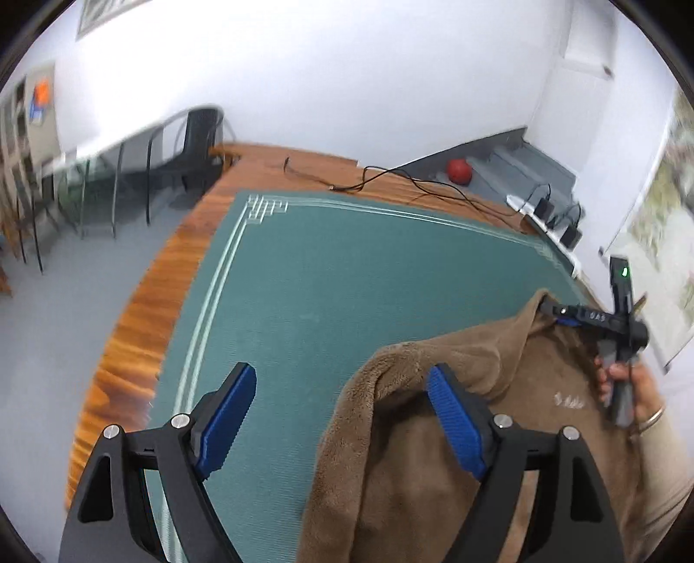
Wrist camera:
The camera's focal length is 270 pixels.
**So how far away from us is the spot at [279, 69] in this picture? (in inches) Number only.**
49.8

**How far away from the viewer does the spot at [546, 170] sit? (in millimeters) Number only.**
1344

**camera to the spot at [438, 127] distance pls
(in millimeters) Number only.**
1600

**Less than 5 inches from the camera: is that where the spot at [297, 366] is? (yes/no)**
no

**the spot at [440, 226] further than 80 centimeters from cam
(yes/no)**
no

